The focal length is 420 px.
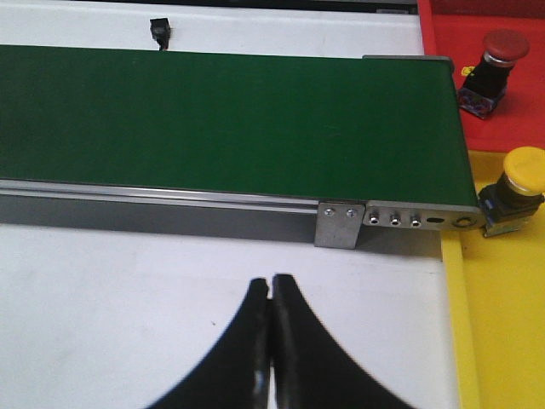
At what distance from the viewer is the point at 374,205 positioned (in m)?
0.284

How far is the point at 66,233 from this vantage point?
1.179ft

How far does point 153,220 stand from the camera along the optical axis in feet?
1.118

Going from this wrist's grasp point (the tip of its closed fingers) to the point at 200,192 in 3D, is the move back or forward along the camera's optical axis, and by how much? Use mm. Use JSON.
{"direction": "forward", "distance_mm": 180}

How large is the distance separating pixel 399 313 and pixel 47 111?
1.056 ft

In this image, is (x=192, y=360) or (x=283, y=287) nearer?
(x=283, y=287)

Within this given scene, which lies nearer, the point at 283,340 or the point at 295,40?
the point at 283,340

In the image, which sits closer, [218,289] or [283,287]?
[283,287]

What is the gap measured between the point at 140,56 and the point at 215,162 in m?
0.141

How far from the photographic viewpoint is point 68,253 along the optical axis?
0.350m

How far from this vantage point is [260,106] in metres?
0.339

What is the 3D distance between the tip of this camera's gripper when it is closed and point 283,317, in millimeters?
28

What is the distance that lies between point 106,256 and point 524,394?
32.4cm

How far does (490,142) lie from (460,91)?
7.4cm

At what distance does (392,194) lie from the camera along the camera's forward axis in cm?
28.8

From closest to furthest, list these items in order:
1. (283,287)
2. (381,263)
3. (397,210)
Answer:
(283,287) < (397,210) < (381,263)

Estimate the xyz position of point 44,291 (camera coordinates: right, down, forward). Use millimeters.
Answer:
(-182, 76, 333)

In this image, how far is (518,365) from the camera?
0.952 ft

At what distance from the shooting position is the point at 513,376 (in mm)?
287

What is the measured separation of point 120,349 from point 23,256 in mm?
122

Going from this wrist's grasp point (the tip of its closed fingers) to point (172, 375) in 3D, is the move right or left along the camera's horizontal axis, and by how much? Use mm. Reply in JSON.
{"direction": "left", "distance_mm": 73}

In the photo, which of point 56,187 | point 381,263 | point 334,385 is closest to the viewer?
point 334,385

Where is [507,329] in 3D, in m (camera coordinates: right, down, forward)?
(0.168, 0.096, 0.303)

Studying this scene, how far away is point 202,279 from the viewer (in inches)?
13.16

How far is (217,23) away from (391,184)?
1.076 feet

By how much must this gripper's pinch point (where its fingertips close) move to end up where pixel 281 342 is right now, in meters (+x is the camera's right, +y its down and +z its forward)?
(0.001, -0.003, -0.034)

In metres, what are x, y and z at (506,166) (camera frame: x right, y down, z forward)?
(0.159, -0.020, 0.291)
